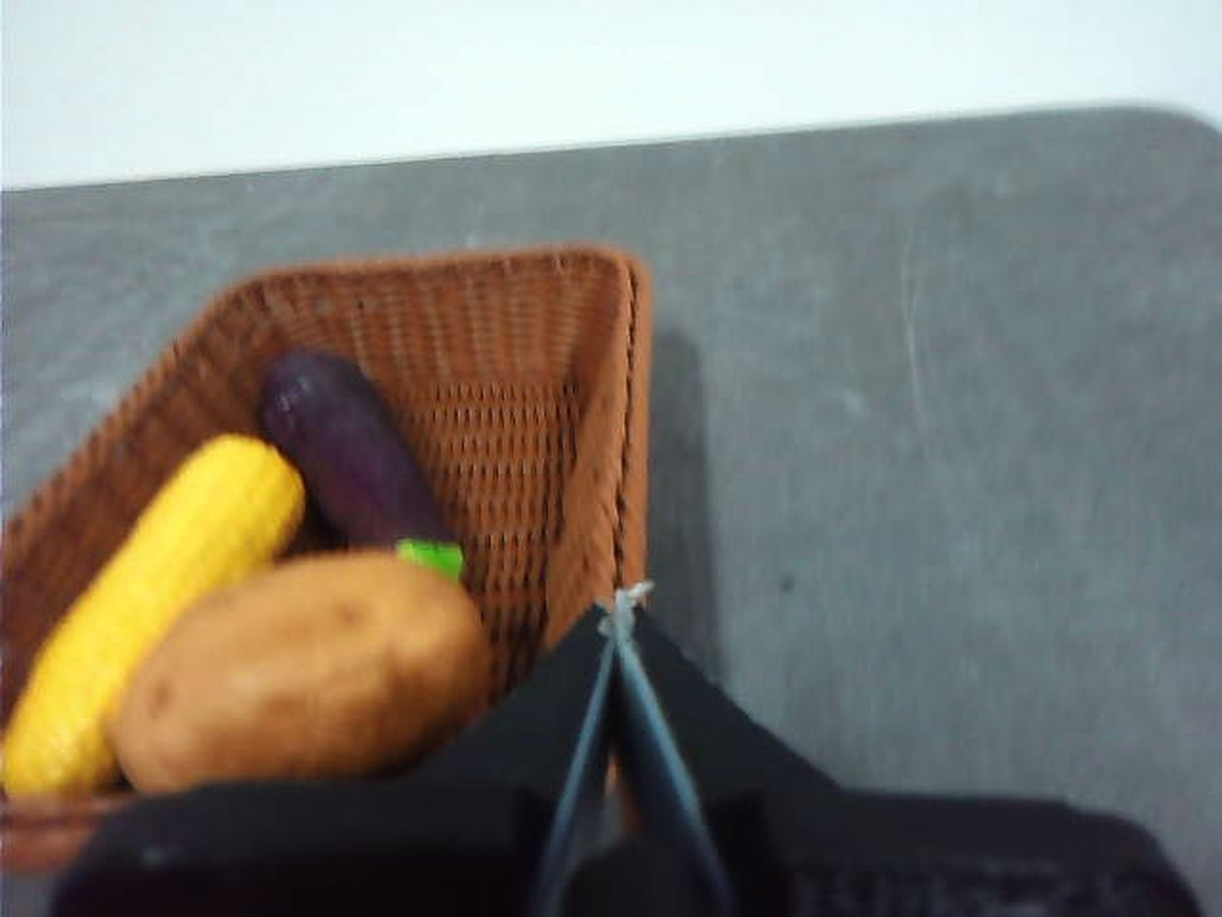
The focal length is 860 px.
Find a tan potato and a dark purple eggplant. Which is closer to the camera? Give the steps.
Tan potato: pixel (308, 669), depth: about 20.3 cm
Dark purple eggplant: pixel (346, 461), depth: about 29.3 cm
Comparison: 20.3 < 29.3
Answer: tan potato
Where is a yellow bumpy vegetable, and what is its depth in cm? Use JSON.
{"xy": [163, 595], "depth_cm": 24.4}
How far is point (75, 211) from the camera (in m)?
0.664
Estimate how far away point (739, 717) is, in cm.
9.5
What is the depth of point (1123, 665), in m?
0.263
